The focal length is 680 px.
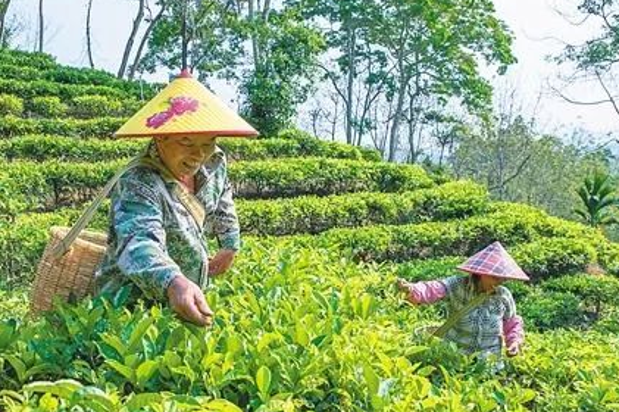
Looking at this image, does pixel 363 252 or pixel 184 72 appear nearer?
pixel 184 72

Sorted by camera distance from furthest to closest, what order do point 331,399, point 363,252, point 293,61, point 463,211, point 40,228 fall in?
point 293,61
point 463,211
point 363,252
point 40,228
point 331,399

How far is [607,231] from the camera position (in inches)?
1196

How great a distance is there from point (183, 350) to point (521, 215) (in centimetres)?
1290

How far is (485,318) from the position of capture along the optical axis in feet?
12.6

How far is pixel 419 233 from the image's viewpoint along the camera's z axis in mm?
12195

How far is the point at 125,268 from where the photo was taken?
6.86ft

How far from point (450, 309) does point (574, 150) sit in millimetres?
31043

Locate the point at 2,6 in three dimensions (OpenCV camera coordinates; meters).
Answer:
(-13.01, -8.43, 28.13)

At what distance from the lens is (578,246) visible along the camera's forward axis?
12.5 meters

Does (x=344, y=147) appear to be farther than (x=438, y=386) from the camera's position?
Yes

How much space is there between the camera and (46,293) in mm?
2464

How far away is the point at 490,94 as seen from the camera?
100ft

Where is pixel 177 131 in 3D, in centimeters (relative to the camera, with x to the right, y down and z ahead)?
(-44, -25, 224)

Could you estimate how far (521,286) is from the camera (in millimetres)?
11322

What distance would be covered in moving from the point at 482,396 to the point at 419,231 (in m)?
10.2

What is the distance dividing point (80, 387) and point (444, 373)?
1.37 meters

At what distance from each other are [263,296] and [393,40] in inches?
1095

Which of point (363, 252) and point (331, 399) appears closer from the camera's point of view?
point (331, 399)

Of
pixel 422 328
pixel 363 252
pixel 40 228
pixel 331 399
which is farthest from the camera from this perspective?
pixel 363 252

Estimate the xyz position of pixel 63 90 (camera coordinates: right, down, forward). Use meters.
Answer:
(-6.21, -2.92, 16.82)

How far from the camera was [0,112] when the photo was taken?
14288 millimetres

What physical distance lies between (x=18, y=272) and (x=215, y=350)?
5.14 metres
